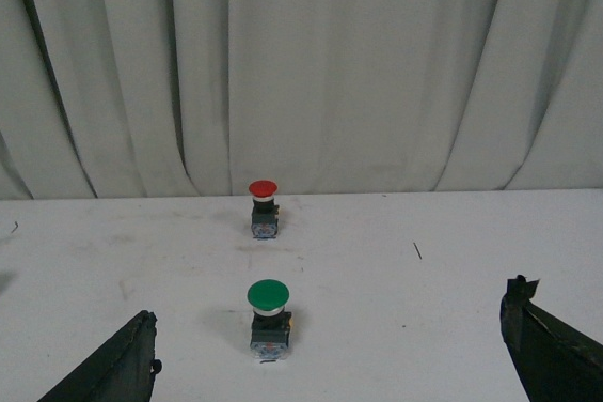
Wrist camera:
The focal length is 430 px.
The side of the gripper that the green button at pixel <269, 294> is on is the left.
Measured along the approach axis, the fingertips are short of the green button at pixel <269, 294> by 22.2 cm.
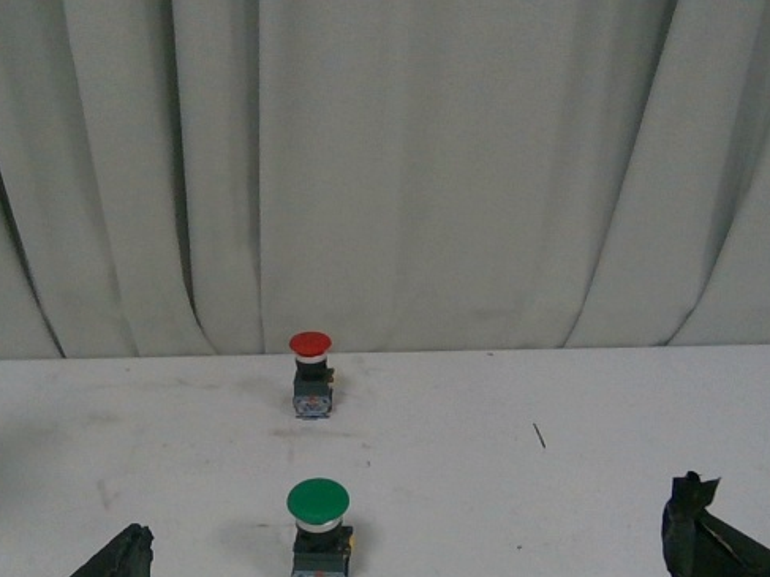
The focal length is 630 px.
The side of the gripper that the green button at pixel <317, 500> is on is the left.
Measured along the approach axis, the fingertips are short of the green button at pixel <317, 500> by 22.2 cm.
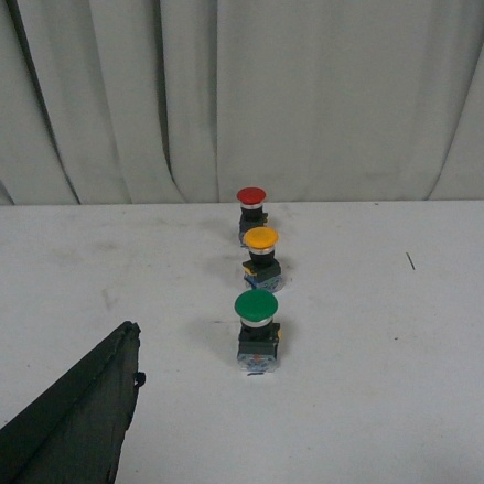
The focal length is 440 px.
The side of the gripper that the green button at pixel <256, 304> is on is the left.
Measured along the approach axis, the fingertips are short of the green button at pixel <256, 304> by 22.3 cm.
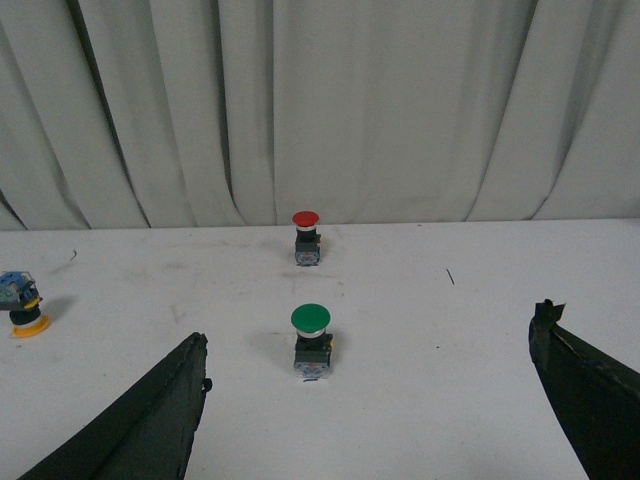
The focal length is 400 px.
The side of the gripper that the green button at pixel <310, 317> is on is the left.
Measured along the approach axis, the fingertips are short of the green button at pixel <310, 317> by 22.3 cm.
